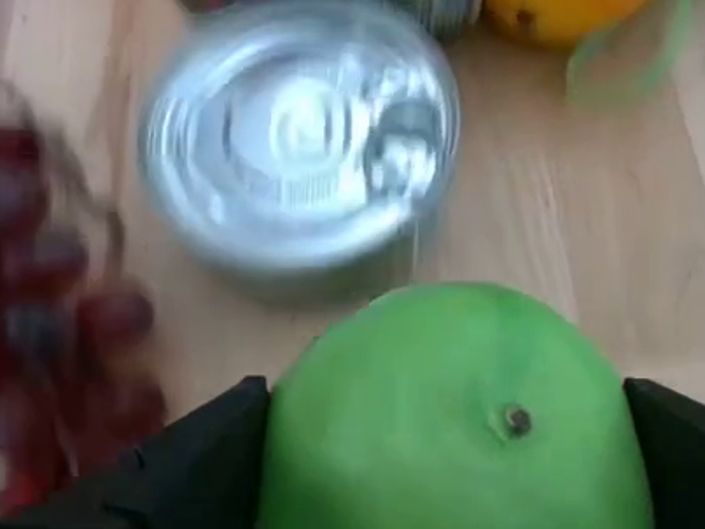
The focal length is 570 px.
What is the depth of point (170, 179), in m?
0.131
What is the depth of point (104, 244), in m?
0.162
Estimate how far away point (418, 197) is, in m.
0.137
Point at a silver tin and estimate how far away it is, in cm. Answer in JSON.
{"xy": [293, 134], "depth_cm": 13.5}
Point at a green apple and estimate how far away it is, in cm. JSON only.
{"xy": [453, 451], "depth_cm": 7.7}
